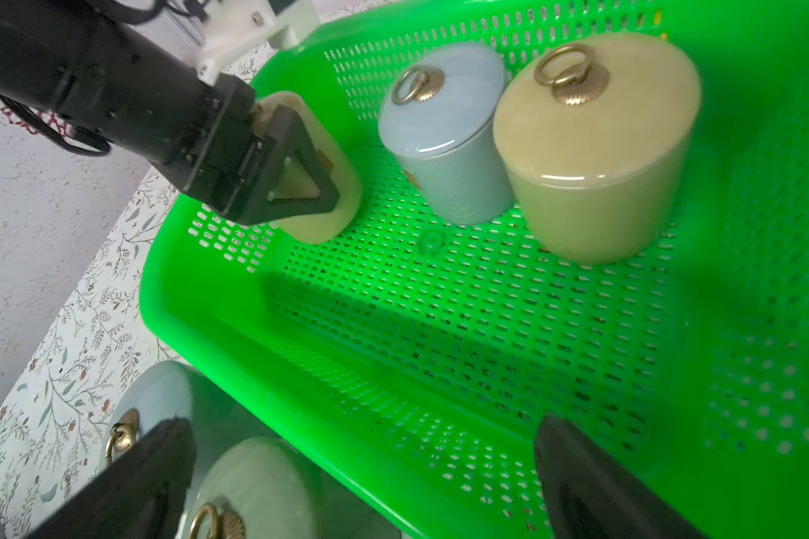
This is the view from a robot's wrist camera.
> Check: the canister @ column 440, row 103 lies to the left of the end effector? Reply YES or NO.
NO
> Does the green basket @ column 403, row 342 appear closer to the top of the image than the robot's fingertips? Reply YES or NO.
YES
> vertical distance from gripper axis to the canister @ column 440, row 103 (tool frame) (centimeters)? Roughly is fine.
up: 5
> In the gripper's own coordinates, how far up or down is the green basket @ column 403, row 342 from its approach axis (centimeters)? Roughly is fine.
down: 9
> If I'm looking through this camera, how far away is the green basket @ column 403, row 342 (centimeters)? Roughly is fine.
26
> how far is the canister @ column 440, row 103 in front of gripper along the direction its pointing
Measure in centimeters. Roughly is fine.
16
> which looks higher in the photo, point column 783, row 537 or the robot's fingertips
the robot's fingertips
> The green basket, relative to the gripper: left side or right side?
right
